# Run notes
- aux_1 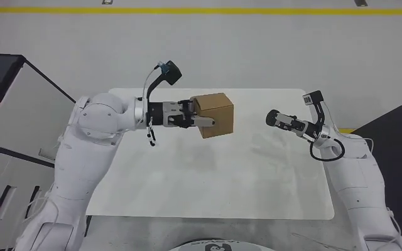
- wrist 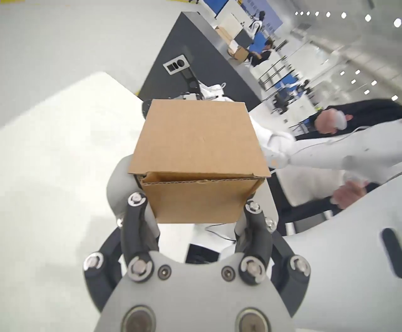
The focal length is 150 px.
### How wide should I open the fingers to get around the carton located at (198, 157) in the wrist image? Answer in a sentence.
The breadth of the carton located at (198, 157) in the wrist image is about 84 millimeters.

